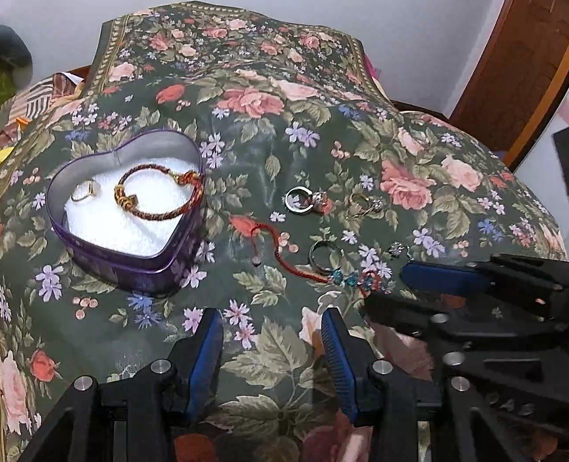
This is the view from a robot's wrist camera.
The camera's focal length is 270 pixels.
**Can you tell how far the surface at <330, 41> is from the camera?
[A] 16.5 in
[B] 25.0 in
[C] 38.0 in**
[B]

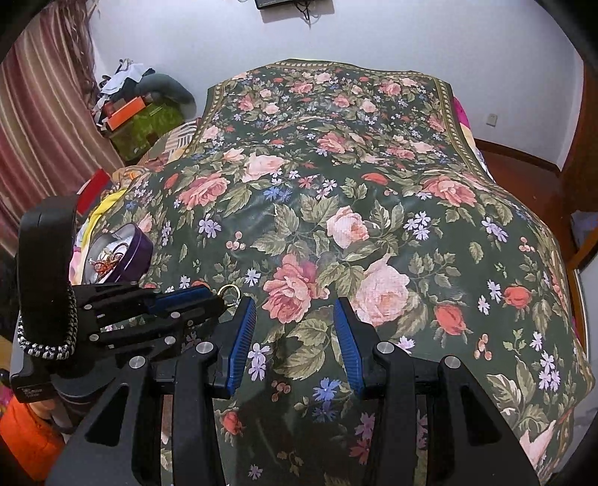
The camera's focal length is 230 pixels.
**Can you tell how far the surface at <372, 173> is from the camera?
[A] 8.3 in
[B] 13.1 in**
[A]

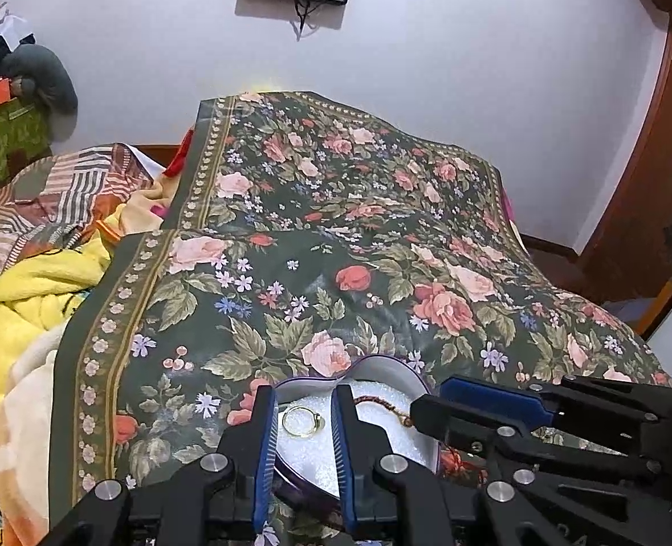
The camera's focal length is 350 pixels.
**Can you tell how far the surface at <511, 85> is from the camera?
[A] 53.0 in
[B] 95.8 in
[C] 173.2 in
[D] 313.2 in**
[A]

